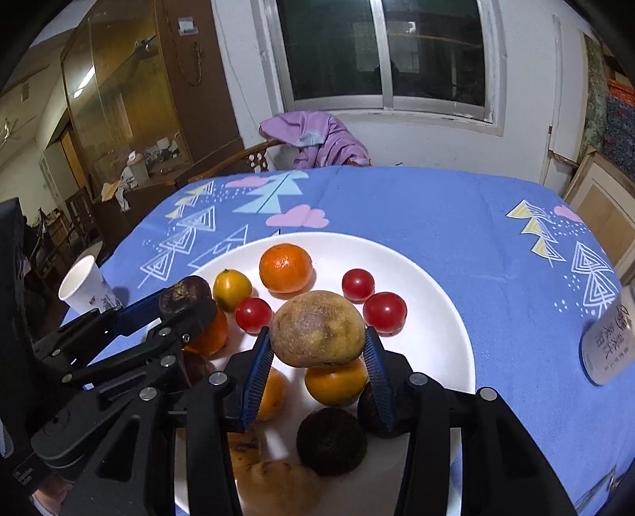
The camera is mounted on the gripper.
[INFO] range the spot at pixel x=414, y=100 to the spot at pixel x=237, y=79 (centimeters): 92.6
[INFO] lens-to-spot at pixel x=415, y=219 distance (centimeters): 28.5
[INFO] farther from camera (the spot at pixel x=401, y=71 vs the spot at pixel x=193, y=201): spot at pixel x=401, y=71
